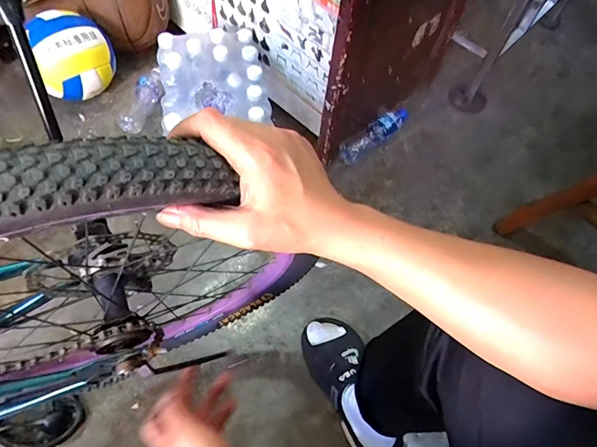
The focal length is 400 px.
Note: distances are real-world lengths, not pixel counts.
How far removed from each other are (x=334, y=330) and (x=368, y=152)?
0.520 meters

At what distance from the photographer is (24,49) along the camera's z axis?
325 mm

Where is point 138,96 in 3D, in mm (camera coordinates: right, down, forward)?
(-427, -338, 1065)

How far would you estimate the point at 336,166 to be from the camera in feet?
3.319

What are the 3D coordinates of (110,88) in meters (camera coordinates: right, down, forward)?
(-0.516, -0.371, 1.096)

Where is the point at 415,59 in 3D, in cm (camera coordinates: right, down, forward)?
(29.9, -42.0, 101.7)

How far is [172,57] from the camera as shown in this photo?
879 millimetres

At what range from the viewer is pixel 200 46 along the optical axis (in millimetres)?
897

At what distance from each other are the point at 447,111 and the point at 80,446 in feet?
3.815

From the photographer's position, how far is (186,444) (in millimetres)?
384

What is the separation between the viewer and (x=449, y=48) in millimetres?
1074

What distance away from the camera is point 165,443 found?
0.403 meters

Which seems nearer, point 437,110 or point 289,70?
point 289,70

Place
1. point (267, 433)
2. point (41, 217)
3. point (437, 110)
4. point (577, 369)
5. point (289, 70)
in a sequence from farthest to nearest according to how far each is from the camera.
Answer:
point (437, 110) → point (289, 70) → point (267, 433) → point (577, 369) → point (41, 217)

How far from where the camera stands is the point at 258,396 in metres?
0.760

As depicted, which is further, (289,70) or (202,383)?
(289,70)

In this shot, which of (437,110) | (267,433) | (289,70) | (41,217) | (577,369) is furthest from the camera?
(437,110)

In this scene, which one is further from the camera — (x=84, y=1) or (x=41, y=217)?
(x=84, y=1)

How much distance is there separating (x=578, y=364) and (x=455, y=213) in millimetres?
766

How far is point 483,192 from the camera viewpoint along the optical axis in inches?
40.78

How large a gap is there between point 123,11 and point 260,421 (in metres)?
1.010

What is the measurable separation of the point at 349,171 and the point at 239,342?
0.489 meters

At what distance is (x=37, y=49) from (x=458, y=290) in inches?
40.76
